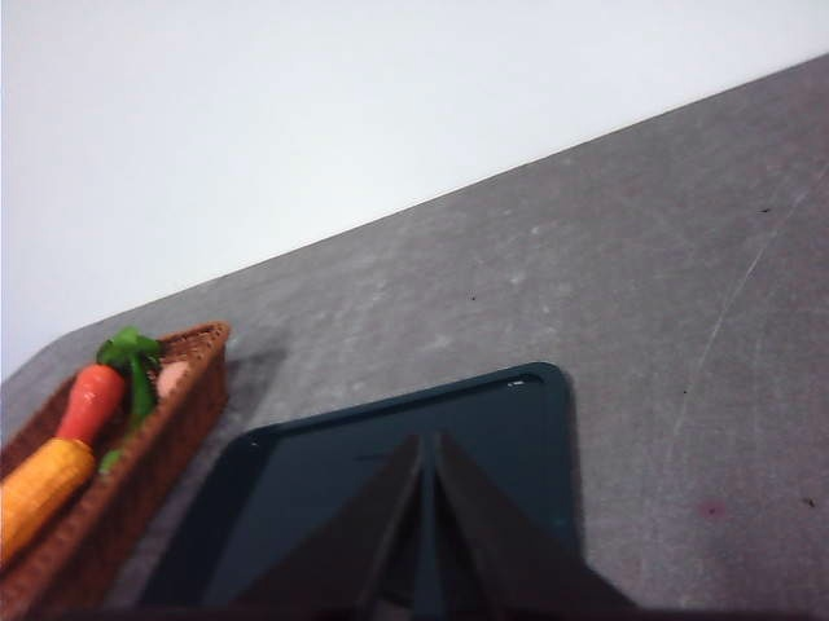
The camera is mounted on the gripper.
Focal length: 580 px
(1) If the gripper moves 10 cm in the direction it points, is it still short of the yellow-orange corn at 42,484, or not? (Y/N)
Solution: Y
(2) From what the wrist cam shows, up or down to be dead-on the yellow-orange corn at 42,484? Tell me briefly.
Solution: Down, in the image.
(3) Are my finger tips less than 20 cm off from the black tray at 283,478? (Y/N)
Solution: N
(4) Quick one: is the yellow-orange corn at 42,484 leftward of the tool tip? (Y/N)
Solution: Y
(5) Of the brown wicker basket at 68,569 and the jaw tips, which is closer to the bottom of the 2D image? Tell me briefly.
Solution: The brown wicker basket at 68,569 is nearer the bottom of the 2D image than the jaw tips.
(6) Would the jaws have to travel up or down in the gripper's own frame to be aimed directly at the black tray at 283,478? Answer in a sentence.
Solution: It's down in the gripper's frame.
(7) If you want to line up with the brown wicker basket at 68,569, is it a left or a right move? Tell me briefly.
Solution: Looks like left.
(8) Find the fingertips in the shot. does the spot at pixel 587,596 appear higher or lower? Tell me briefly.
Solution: The spot at pixel 587,596 is lower in the shot.
